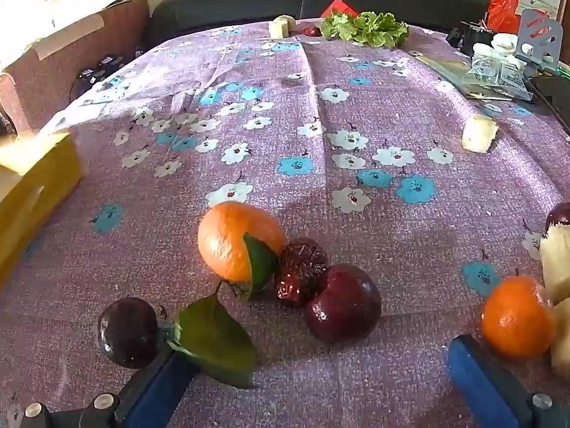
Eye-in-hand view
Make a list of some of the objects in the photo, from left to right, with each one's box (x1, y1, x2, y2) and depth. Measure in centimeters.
- peeled banana piece: [269, 19, 289, 40], 36.3 cm
- green lettuce: [320, 12, 409, 47], 31.5 cm
- peeled banana piece: [462, 113, 498, 153], 17.5 cm

